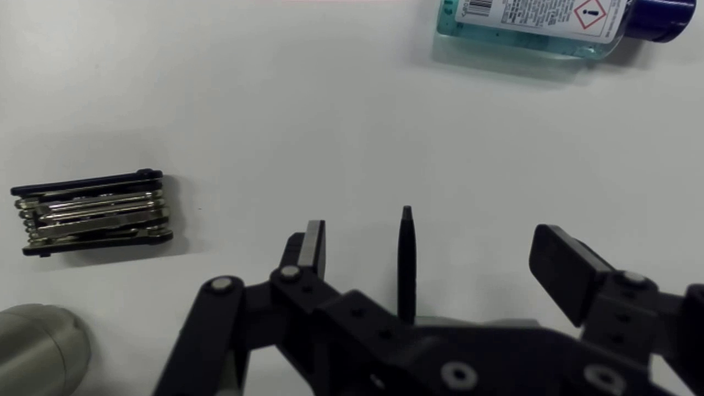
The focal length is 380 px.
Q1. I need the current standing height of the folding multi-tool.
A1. It stands 1.5 inches high.

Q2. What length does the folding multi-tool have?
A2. Roughly 3.2 inches at its longest.

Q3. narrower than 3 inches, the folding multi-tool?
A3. yes

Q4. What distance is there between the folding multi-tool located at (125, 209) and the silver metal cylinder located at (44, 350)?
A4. Roughly 3.8 inches in a straight line.

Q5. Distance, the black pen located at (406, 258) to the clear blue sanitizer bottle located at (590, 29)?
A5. Roughly 5.5 inches.

